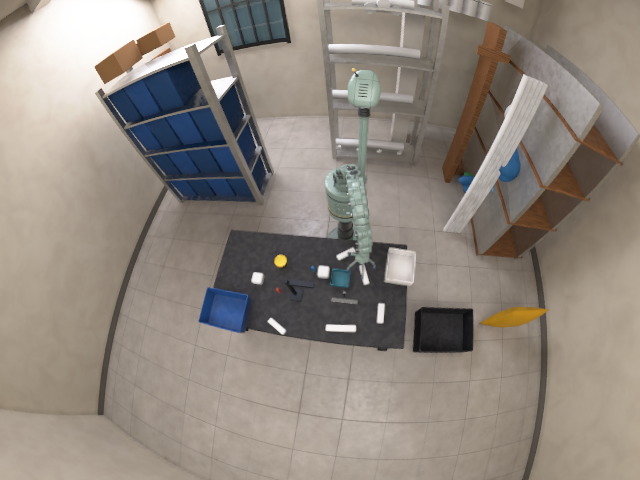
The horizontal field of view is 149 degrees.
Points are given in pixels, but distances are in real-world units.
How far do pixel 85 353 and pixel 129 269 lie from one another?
150.1 cm

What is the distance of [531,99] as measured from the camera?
112.2 centimetres

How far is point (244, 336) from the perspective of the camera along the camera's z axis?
8.065 ft

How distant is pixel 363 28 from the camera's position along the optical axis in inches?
97.94

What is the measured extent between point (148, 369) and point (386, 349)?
2968 mm

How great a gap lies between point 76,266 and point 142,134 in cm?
189.4

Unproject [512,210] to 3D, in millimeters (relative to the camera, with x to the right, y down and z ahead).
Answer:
(1884, -289, 1839)

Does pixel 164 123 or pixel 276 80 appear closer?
pixel 164 123

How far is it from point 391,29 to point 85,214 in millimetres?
4843

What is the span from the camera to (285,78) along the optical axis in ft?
11.305

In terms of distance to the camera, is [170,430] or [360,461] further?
[170,430]

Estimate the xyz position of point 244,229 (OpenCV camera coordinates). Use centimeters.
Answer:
(-99.8, -13.9, 309.9)

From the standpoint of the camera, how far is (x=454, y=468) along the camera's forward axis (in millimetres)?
1486

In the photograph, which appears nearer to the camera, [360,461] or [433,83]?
[360,461]

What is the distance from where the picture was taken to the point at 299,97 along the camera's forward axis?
3783 millimetres

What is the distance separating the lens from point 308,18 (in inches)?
96.02

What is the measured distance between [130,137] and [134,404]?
3.503 m

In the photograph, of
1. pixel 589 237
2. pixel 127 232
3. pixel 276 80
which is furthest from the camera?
pixel 276 80

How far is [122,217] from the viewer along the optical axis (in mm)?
2743

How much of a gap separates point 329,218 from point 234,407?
2.529 meters

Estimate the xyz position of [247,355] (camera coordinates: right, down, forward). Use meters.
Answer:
(-0.790, 1.258, 2.356)

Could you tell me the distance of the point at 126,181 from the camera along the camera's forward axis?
272.7 cm

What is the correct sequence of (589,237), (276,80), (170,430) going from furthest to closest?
1. (276,80)
2. (170,430)
3. (589,237)
